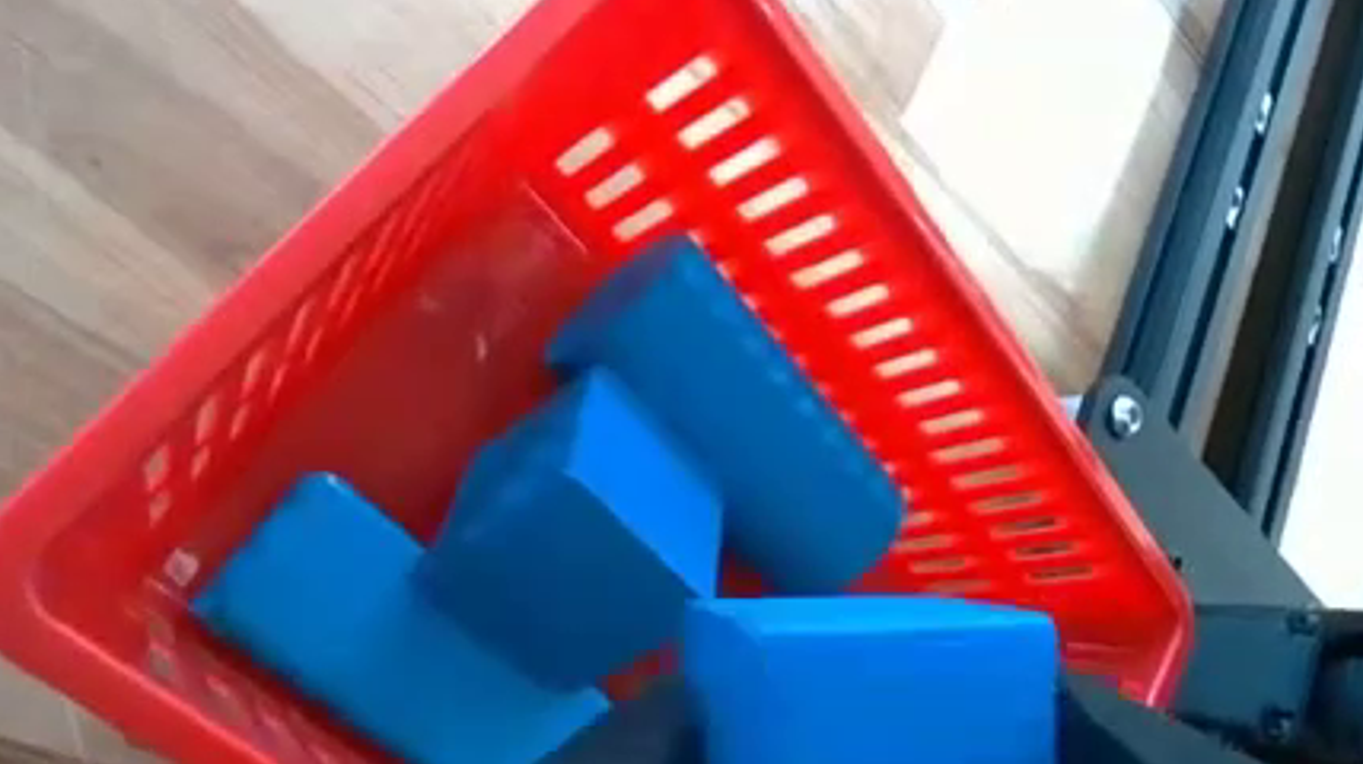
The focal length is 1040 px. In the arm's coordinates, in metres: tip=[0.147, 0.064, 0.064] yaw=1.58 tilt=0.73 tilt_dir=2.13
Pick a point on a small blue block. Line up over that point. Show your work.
Small blue block: pixel (870, 698)
Spot straight below the gripper: (882, 713)
Error right in the picture ~ -0.014 m
Error up in the picture ~ 0.004 m
Picture right, in the arm's axes = (cos(yaw), sin(yaw)) = (cos(1.58), sin(1.58)) = (-0.009, 1.000)
Picture up, in the arm's axes = (-sin(yaw), cos(yaw)) = (-1.000, -0.009)
Move = error right * picture right + error up * picture up = -0.014 * (-0.009, 1.000) + 0.004 * (-1.000, -0.009) = (-0.004, -0.014) m
New position = tip + move = (0.147, 0.064) + (-0.004, -0.014) = (0.143, 0.050) m
Distance to move = sqrt((-0.004)**2 + (-0.014)**2) = 0.015 m
Already lined up (within 0.02 m)? 0.015 < 0.02, so yes
